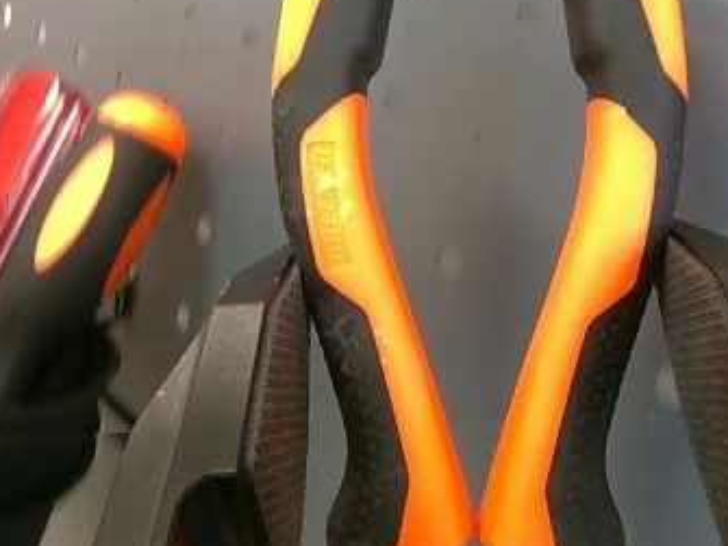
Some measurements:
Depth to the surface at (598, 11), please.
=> Approx. 12 centimetres.
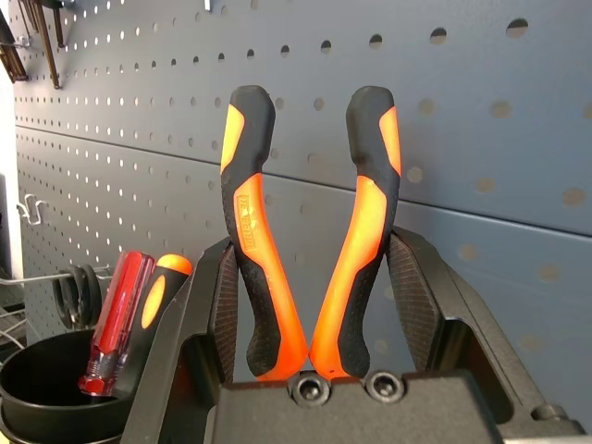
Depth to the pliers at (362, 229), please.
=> Approx. 12 centimetres.
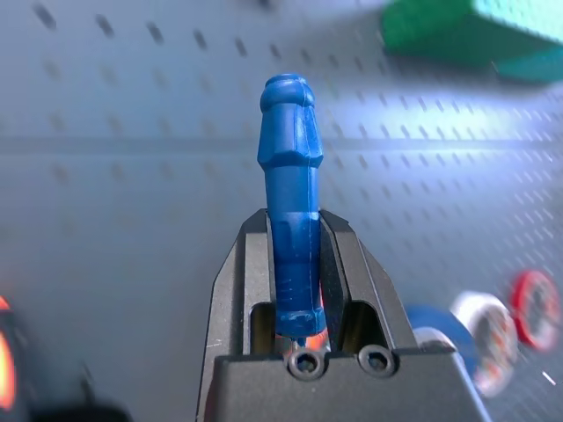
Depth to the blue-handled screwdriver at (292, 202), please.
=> Approx. 12 centimetres.
